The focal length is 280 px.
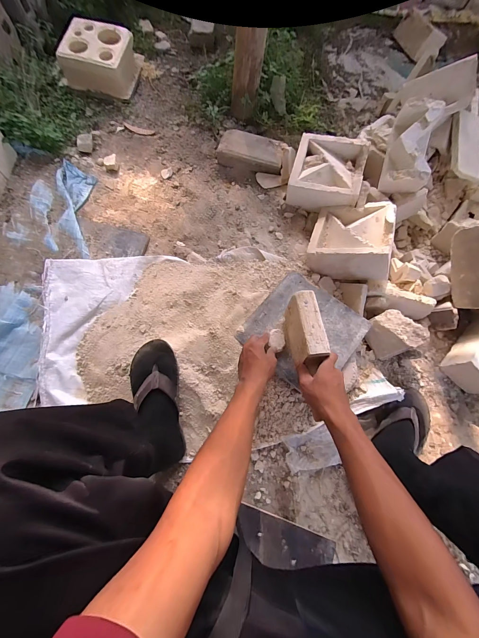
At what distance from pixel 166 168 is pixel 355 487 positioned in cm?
99.1

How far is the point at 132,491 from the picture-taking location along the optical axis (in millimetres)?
264

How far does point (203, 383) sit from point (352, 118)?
3.666ft

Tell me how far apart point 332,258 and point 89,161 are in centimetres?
84.2

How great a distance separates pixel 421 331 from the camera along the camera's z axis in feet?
2.138

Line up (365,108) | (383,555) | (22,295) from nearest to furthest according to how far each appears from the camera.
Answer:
(383,555)
(22,295)
(365,108)

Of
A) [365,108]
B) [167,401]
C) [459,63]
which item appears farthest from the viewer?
[365,108]

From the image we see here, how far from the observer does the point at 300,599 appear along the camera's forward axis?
0.325 m

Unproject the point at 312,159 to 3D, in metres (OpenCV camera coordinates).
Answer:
(0.218, -0.479, 0.826)

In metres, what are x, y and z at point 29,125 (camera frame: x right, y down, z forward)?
(-0.641, -0.591, 0.840)

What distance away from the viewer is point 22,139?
0.832 meters

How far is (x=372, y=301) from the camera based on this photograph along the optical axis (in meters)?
0.716

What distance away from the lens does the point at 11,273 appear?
734mm

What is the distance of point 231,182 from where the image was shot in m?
0.901

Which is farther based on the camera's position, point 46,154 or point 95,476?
point 46,154

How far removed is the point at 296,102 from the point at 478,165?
613 millimetres

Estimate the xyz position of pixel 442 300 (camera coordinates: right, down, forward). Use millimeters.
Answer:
(555, -51, 753)

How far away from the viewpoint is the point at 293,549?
47.8 centimetres

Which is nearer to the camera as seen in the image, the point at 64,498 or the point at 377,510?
the point at 64,498

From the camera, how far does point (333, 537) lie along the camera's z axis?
0.592 m

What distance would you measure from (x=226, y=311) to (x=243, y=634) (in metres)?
0.524

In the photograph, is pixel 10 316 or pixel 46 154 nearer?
pixel 10 316

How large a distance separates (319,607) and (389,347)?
52.4 cm
